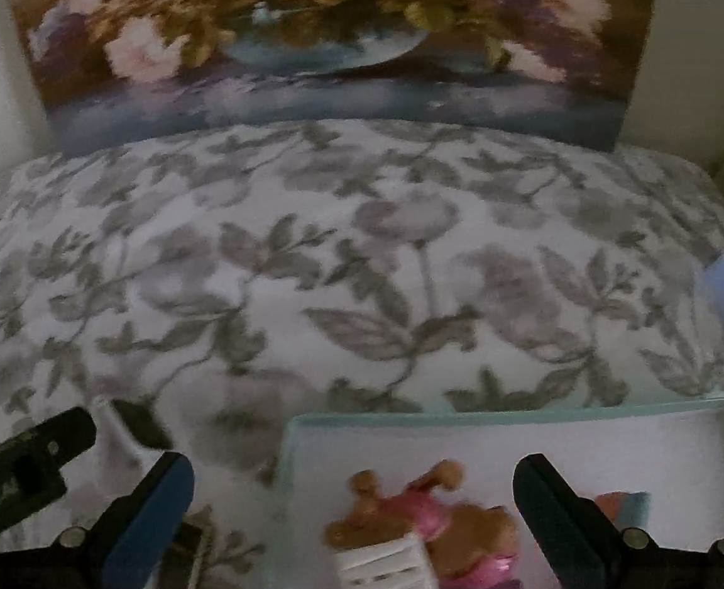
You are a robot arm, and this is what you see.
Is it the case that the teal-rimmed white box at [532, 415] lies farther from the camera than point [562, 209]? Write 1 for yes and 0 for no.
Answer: 0
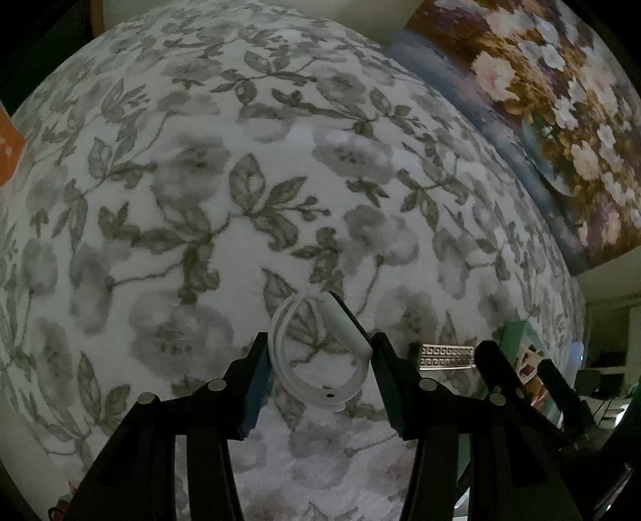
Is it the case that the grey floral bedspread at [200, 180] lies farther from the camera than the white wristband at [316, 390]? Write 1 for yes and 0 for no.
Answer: 1
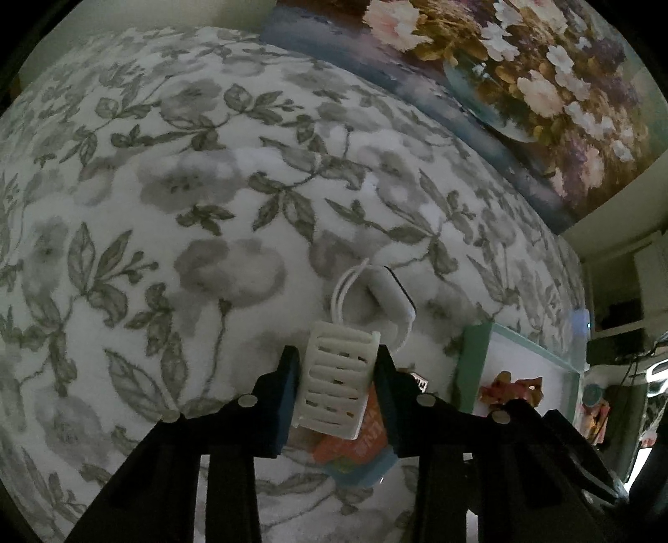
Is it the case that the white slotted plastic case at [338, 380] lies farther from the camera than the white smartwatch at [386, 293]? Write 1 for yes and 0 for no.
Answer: 0
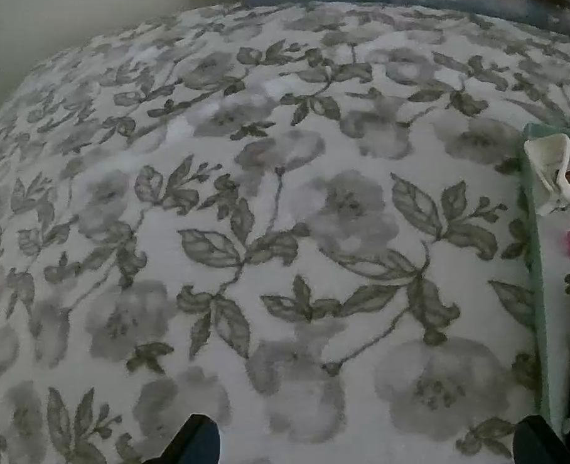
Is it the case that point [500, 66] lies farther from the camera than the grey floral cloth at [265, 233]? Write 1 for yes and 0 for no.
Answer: 1
